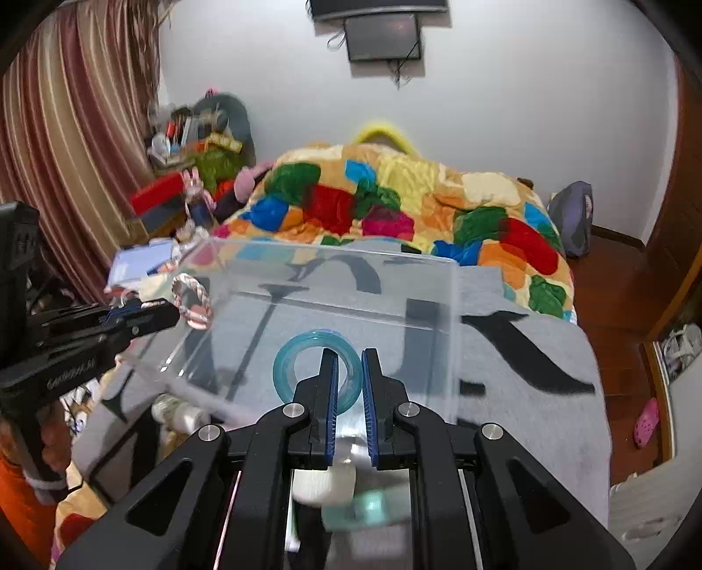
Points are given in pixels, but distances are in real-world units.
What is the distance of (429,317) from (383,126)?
1499 mm

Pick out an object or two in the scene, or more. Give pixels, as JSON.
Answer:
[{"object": "blue tape roll", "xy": [290, 373]}, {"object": "clear plastic box", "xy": [452, 307]}]

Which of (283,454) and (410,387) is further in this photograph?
(410,387)

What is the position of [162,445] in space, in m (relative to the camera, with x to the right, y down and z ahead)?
(-0.166, 0.140, 0.174)

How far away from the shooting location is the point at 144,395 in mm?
212

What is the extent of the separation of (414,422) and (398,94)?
1639 millimetres

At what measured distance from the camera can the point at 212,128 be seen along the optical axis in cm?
137.1

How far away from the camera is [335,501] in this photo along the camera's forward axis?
0.127 meters

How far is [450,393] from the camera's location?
13.0 centimetres

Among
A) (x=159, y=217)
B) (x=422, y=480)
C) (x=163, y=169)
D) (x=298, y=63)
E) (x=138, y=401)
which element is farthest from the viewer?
(x=163, y=169)

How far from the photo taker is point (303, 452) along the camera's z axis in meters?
0.065

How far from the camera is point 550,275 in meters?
0.456

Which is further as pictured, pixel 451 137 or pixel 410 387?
pixel 451 137

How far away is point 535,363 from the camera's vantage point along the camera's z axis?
7.93 inches

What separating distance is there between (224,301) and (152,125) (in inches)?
79.61

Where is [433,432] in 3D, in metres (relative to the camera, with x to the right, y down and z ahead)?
(0.025, 0.040, 0.066)

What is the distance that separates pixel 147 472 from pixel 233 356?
152 millimetres

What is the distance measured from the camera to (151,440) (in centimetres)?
17.6
